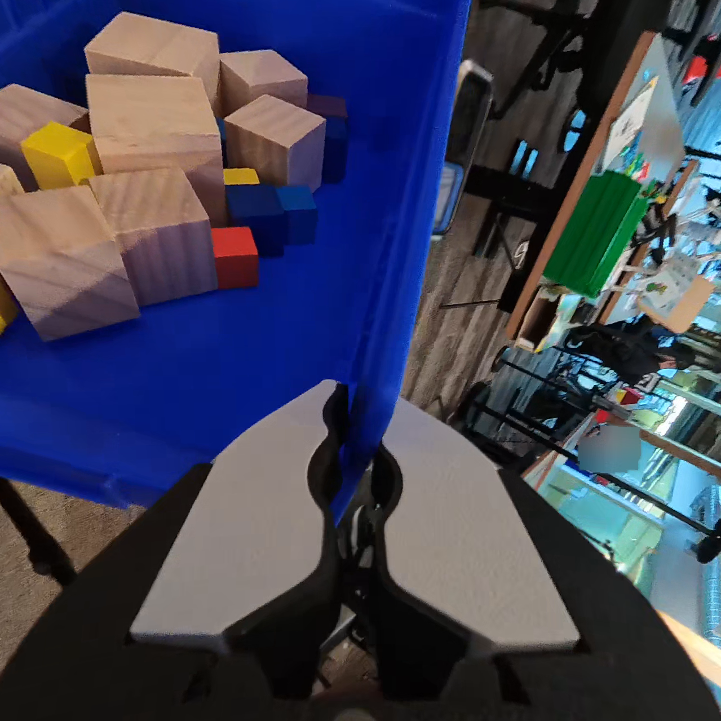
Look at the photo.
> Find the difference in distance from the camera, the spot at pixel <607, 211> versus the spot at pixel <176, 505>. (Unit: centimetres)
About 114 centimetres.
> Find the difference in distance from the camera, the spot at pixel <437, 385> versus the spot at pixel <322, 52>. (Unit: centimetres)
About 275 centimetres.
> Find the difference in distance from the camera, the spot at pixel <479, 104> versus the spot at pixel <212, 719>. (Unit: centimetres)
About 130 centimetres.
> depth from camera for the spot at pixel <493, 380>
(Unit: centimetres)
About 401 centimetres.
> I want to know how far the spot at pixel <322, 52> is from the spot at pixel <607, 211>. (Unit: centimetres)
About 115 centimetres.
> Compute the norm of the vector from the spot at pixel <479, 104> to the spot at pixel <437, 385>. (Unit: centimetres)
About 192 centimetres.
